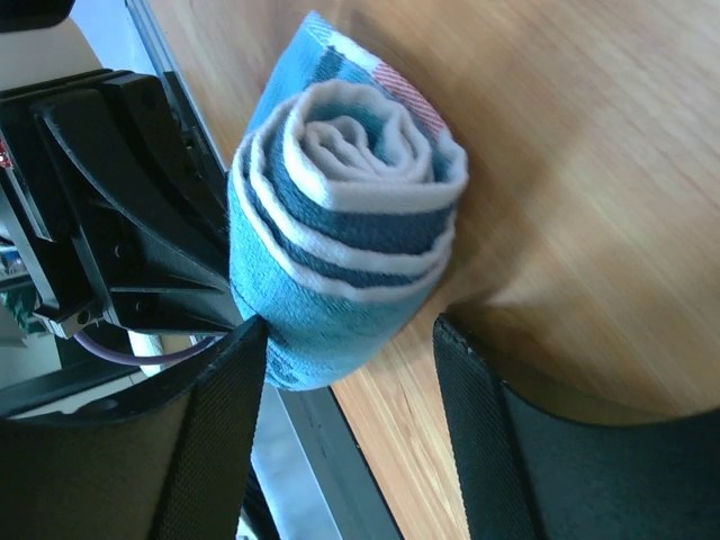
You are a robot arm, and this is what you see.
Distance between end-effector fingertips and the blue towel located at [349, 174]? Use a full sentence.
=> Distance from the claw tips to the blue towel located at [349, 174] is estimated at 2.5 inches.
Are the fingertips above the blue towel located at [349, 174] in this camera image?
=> No.
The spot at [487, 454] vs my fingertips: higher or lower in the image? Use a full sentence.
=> The spot at [487, 454] is lower in the image.
